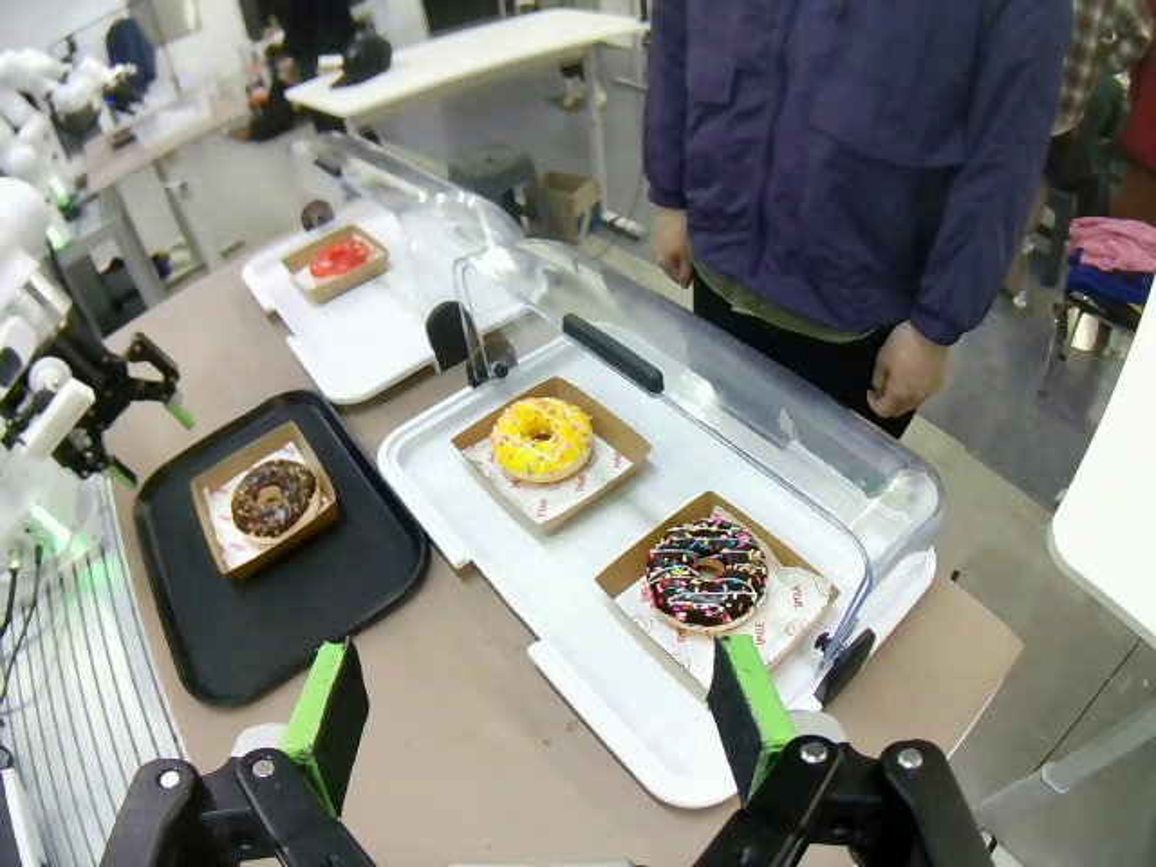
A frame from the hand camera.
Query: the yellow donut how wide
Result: ~93 mm
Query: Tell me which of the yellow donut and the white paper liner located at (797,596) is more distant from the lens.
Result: the yellow donut
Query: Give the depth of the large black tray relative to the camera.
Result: ~517 mm
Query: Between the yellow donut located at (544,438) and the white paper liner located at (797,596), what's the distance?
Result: ~271 mm
